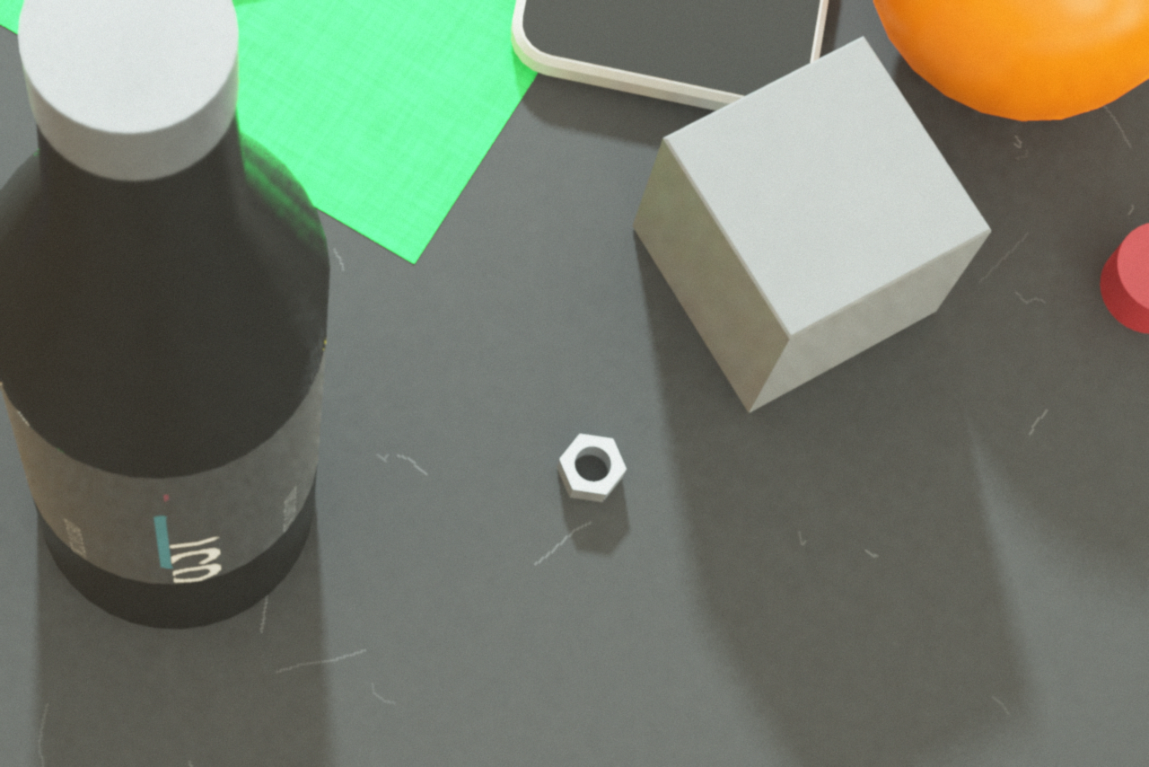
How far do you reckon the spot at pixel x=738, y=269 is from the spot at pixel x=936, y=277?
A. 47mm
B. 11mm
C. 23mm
A
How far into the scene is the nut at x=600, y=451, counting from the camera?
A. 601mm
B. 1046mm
A
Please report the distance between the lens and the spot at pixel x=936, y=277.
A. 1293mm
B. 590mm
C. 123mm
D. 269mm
B
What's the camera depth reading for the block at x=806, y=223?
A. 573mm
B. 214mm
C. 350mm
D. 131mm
A
